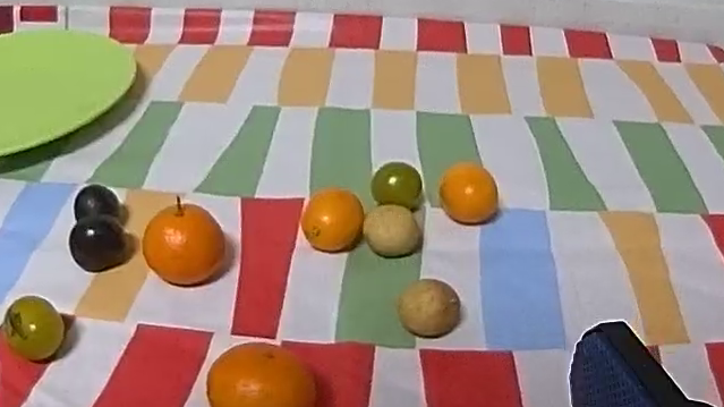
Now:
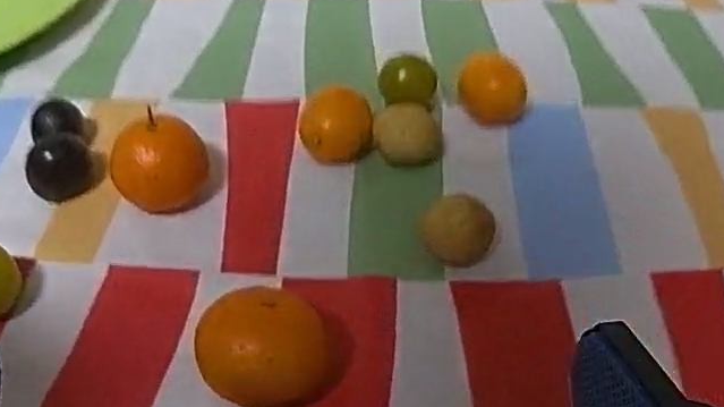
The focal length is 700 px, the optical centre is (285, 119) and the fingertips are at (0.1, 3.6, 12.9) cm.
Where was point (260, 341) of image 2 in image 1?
[260, 381]
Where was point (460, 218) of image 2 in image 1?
[429, 299]
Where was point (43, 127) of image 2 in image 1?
[85, 208]
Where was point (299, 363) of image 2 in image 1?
[292, 400]
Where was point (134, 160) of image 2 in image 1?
[163, 240]
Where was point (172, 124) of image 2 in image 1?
[197, 212]
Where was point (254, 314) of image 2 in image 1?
[256, 362]
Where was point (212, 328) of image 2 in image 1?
[221, 371]
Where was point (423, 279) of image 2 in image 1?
[397, 346]
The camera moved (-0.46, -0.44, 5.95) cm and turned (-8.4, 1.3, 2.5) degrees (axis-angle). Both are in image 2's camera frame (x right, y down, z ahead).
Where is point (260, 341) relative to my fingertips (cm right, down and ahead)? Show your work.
Match in image 1: (260, 381)
Lens distortion: too large to triangulate
Estimated depth ≈ 19.8 cm
Right of the camera ≈ -0.7 cm
Down from the camera ≈ 6.5 cm
Offset = (right, down, depth) - fingertips = (-0.7, 6.5, 19.8) - (0.1, 3.6, 12.9) = (-0.8, 2.9, 6.9) cm
Would the fingertips close on that exact spot? no
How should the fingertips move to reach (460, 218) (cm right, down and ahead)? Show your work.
Match in image 1: (429, 299)
Lens distortion: small
With the camera's turn undone = (429, 299) rotated by (8.4, -1.3, -2.5) degrees = (414, 186)
Shift in x = 414 - 460 = -46 px
Pixels from centre = 414 - 285 = 129 px
Depth = (focal length * move right - pixels from centre * move ahead) / shift = (700 * (-0.46) - 129 * 5.95) / (-46) = (-322 - 767.55) / (-46) = -1089.55 / (-46) = 23.7 cm
Right of the camera ≈ 6.1 cm
Down from the camera ≈ 3.4 cm
Offset = (right, down, depth) - fingertips = (6.1, 3.4, 23.7) - (0.1, 3.6, 12.9) = (6.0, -0.2, 10.8) cm
Would the fingertips close on that exact spot? no
